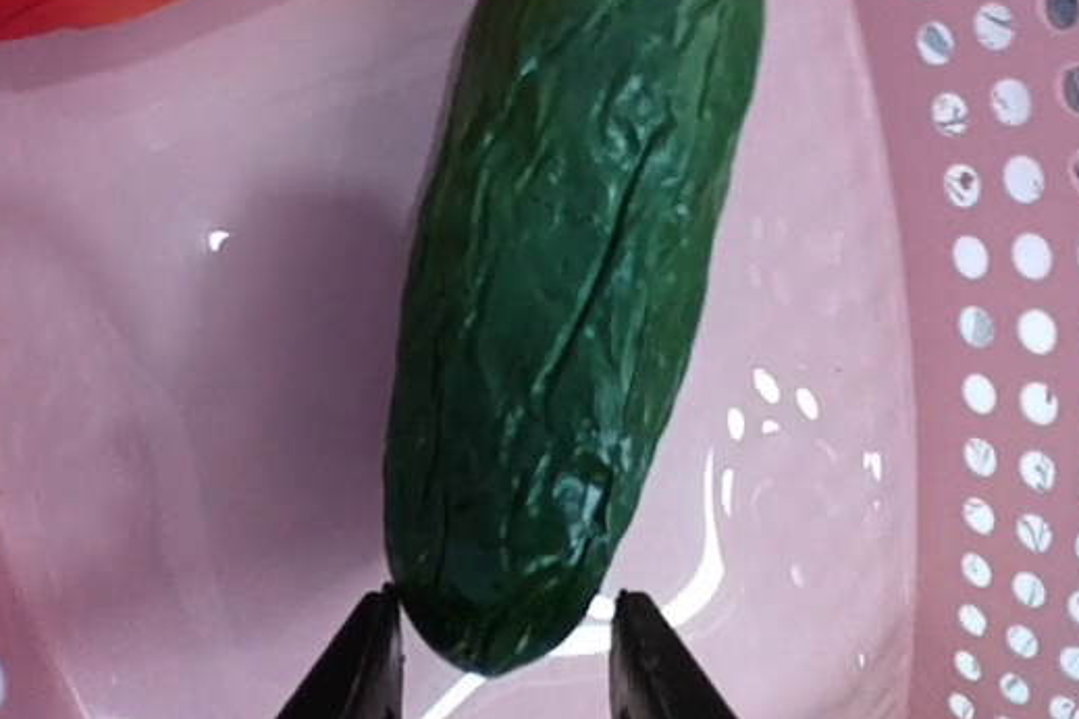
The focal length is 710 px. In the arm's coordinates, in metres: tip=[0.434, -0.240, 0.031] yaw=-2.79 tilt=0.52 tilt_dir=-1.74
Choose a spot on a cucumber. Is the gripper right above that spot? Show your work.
Cucumber: at (606, 75)
Spot straight below the gripper: (507, 621)
Error right in the image ≈ 0.008 m
Error up in the image ≈ 0.074 m
Image right, in the arm's axes = (cos(yaw), sin(yaw)) = (cos(-2.79), sin(-2.79)) = (-0.939, -0.344)
Image up, in the arm's axes = (-sin(yaw), cos(yaw)) = (0.344, -0.939)
Move = error right × image right + error up × image up = 0.008 × (-0.939, -0.344) + 0.074 × (0.344, -0.939) = (0.018, -0.072) m
Target = tip + move = (0.434, -0.240) + (0.018, -0.072) = (0.452, -0.312) m
Distance to move = √(0.018² + (-0.072)²) = 0.074 m
Lined up (within 0.02 m)? 0.074 ≥ 0.02, so no
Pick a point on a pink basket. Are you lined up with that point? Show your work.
Pink basket: at (129, 240)
Spot straight below the gripper: (507, 621)
Error right in the image ≈ -0.055 m
Error up in the image ≈ 0.055 m
Image right, in the arm's axes = (cos(yaw), sin(yaw)) = (cos(-2.79), sin(-2.79)) = (-0.939, -0.344)
Image up, in the arm's axes = (-sin(yaw), cos(yaw)) = (0.344, -0.939)
Move = error right × image right + error up × image up = -0.055 × (-0.939, -0.344) + 0.055 × (0.344, -0.939) = (0.071, -0.033) m
Target = tip + move = (0.434, -0.240) + (0.071, -0.033) = (0.505, -0.273) m
Distance to move = √(0.071² + (-0.033)²) = 0.078 m
Lined up (within 0.02 m)? 0.078 ≥ 0.02, so no
